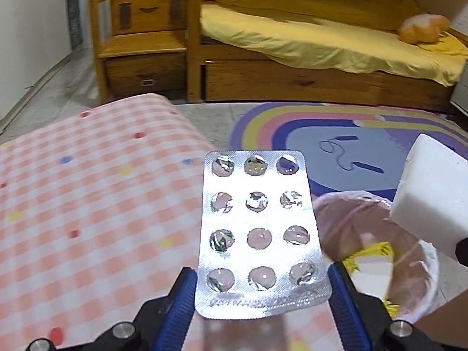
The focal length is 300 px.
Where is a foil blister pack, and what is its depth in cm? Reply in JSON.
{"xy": [261, 258], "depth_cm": 12.9}
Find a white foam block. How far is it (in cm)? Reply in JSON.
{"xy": [437, 201], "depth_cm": 16.3}
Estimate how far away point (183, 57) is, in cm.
123.3
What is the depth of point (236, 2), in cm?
171.8
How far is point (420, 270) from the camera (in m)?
0.450
